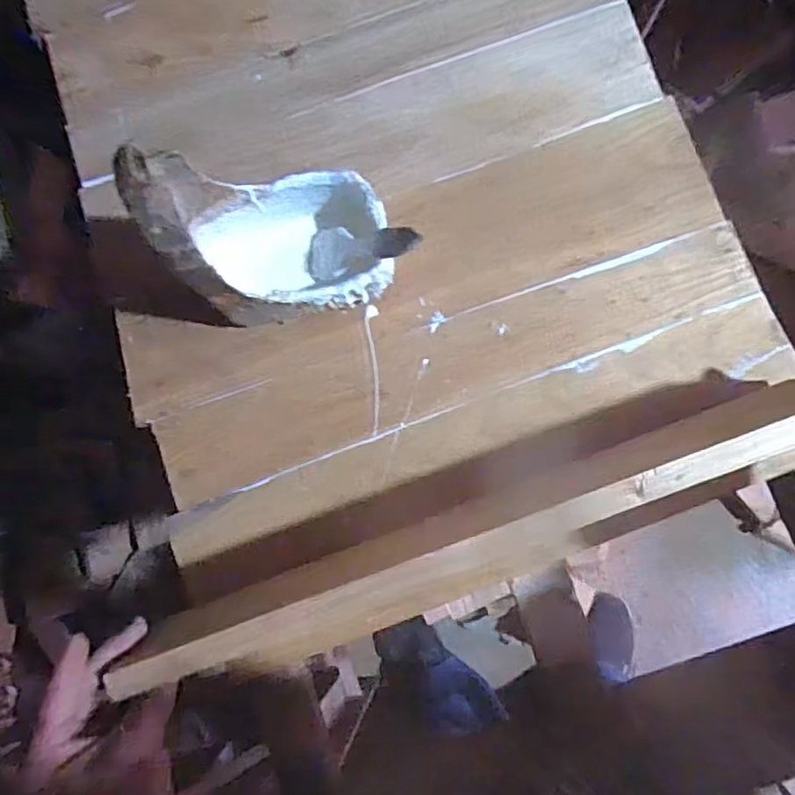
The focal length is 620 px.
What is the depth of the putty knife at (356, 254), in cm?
50.9
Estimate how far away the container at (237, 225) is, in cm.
47.2
